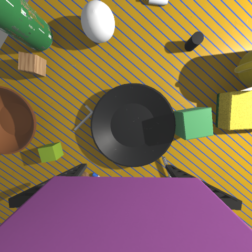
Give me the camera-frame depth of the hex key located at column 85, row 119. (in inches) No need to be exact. around 10 inches
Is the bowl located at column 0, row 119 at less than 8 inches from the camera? no
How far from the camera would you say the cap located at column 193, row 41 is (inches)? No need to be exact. around 8 inches
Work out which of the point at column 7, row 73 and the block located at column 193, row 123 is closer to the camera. the block located at column 193, row 123
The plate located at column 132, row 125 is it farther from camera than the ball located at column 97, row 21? yes
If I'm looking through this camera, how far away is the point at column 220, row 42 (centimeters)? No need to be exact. around 23 centimeters
